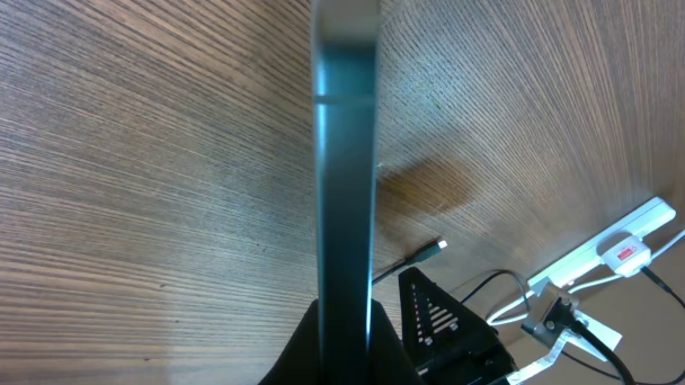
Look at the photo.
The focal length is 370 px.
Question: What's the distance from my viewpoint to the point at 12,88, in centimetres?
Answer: 12.8

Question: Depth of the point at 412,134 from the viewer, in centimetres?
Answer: 21.9

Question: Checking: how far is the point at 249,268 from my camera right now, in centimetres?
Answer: 25.9

